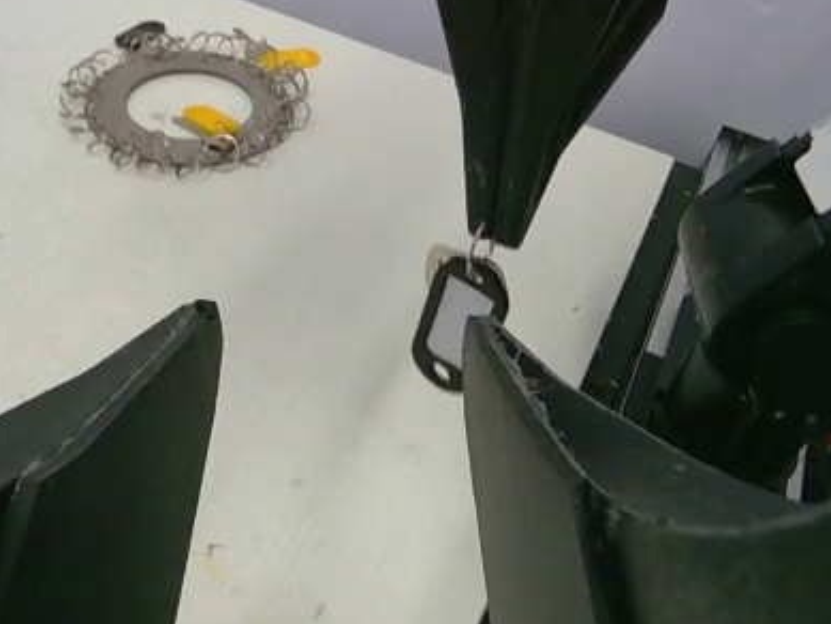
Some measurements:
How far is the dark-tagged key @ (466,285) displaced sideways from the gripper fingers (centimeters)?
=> Right: 3.1 centimeters
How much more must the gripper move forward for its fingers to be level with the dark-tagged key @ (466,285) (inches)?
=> 1.8 inches
